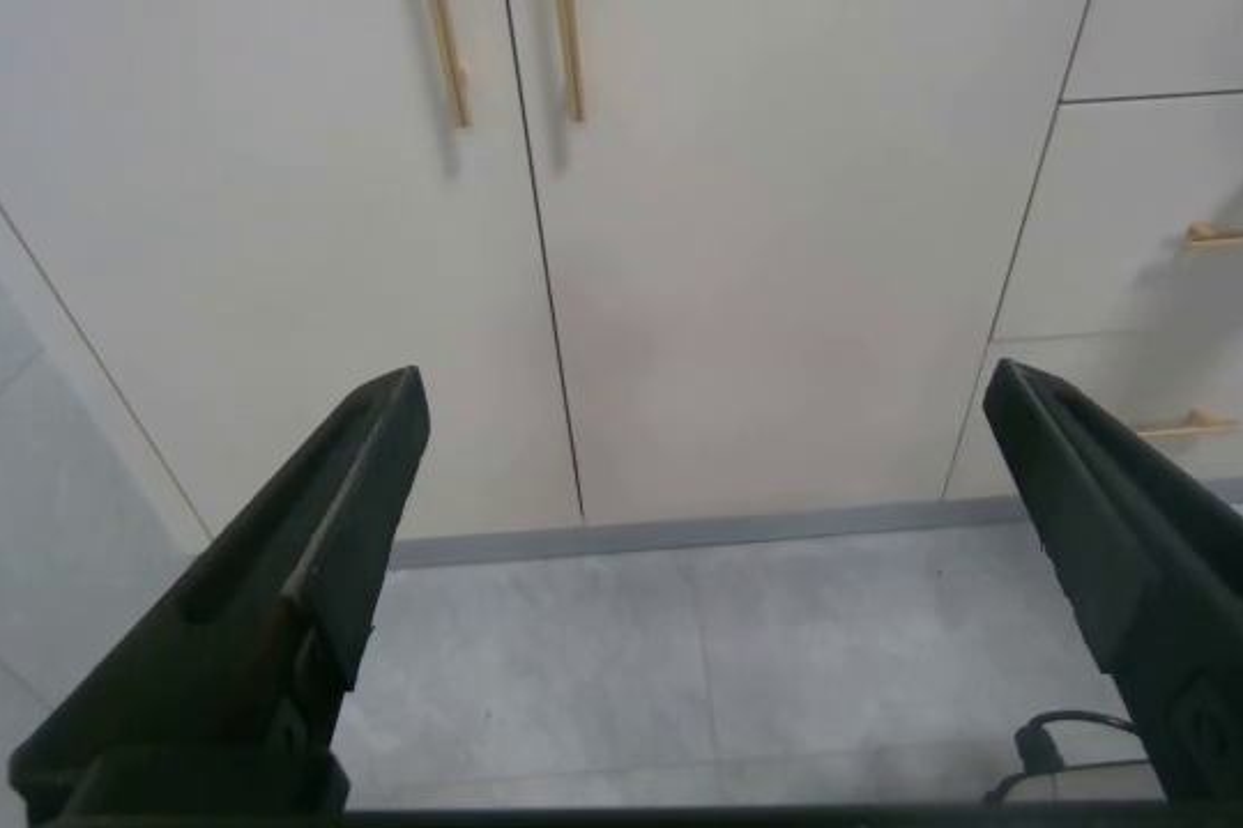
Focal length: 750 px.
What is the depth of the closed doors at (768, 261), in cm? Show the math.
True span ≈ 40.5 cm
Opposite edges: (551, 261), (1009, 261)
Span in pixels = 1009 - 551 = 458 px
Depth = focal length · true span / span in pixels = 750 · 40.5 / 458 = 66.3 cm
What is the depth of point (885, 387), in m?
0.755
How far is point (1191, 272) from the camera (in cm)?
69.5
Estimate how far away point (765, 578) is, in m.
0.925
